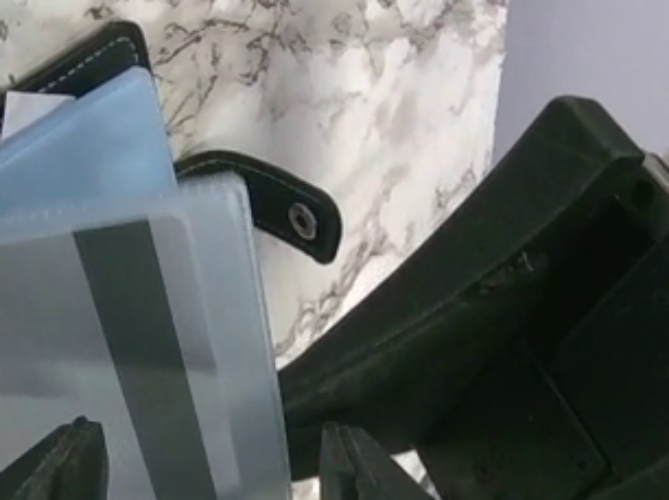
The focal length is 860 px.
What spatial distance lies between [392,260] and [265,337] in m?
0.238

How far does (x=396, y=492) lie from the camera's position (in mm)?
106

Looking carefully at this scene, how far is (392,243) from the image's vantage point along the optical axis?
0.385 metres

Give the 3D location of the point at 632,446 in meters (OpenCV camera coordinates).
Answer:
(0.059, 0.039, 0.173)

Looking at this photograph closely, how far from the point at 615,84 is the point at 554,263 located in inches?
13.32

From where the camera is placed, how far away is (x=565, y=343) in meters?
0.187

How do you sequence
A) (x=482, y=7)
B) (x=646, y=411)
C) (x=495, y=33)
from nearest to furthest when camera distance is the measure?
(x=646, y=411) → (x=482, y=7) → (x=495, y=33)

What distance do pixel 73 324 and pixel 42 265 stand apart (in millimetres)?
12

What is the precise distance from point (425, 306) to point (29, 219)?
8.2 centimetres

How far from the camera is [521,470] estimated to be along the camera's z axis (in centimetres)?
19.4

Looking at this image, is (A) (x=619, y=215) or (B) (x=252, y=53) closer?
(A) (x=619, y=215)

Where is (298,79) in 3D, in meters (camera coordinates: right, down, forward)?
(-0.012, -0.052, 0.272)

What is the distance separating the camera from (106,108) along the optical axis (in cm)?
17.3

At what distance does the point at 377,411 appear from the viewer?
0.637ft

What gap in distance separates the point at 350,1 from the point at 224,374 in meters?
0.177

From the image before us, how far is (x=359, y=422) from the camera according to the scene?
194 mm

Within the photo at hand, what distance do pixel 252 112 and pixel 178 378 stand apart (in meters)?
0.116

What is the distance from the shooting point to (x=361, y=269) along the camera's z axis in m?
0.359

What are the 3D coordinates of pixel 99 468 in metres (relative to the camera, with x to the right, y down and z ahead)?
(-0.041, 0.038, 0.143)

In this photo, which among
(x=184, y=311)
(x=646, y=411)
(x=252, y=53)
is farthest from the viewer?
(x=252, y=53)

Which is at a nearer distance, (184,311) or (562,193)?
(184,311)

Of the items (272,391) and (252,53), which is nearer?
(272,391)

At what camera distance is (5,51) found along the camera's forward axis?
16.2cm
